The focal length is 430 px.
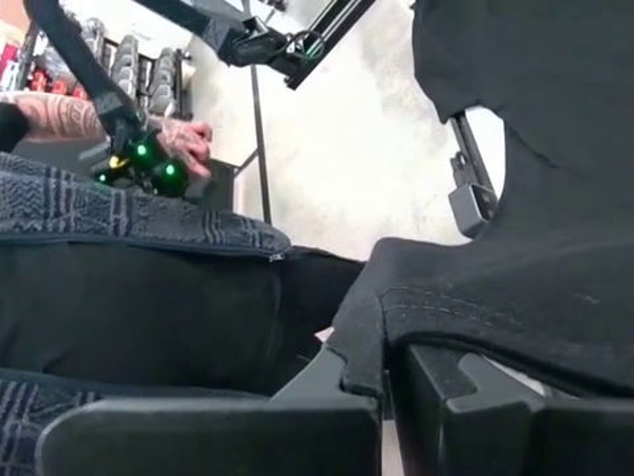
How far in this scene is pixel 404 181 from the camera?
1585 millimetres

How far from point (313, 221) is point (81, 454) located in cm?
195.0

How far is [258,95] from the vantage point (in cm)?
267.7

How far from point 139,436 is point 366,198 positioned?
5.645 feet

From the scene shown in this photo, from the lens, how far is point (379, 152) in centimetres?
172.0

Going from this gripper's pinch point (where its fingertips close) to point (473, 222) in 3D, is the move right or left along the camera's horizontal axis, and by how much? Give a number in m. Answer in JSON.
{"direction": "right", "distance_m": 0.124}

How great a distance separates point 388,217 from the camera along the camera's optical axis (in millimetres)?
1613

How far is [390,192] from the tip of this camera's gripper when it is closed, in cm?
155.9

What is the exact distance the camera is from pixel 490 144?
1.396 ft

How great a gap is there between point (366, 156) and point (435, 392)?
1.77m

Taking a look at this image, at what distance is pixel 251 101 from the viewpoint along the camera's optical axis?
2.73 meters

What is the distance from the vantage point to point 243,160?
267.7 cm

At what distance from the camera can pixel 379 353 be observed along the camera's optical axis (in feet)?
0.24

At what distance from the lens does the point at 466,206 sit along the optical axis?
0.39 metres

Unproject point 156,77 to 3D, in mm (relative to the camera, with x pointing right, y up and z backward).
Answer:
(-1267, 1273, -3445)

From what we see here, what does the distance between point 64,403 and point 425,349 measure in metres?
0.41

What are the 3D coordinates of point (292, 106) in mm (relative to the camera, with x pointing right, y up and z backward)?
(-129, 712, -2323)

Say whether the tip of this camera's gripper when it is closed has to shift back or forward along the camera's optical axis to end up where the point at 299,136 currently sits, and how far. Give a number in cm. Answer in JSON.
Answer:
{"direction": "forward", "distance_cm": 211.1}

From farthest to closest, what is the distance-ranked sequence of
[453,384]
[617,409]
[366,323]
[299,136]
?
1. [299,136]
2. [366,323]
3. [453,384]
4. [617,409]

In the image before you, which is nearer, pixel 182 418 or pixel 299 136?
pixel 182 418

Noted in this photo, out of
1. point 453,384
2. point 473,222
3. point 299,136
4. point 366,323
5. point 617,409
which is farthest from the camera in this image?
point 299,136

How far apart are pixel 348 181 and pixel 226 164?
1169 millimetres

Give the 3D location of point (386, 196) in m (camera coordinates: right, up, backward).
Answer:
(0.271, 0.161, -1.647)

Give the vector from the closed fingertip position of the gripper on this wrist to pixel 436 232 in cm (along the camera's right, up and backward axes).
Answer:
(39.0, 3.9, -131.9)

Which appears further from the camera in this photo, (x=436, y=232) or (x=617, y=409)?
(x=436, y=232)

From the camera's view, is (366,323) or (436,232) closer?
(366,323)

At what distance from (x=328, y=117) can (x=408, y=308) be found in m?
2.05
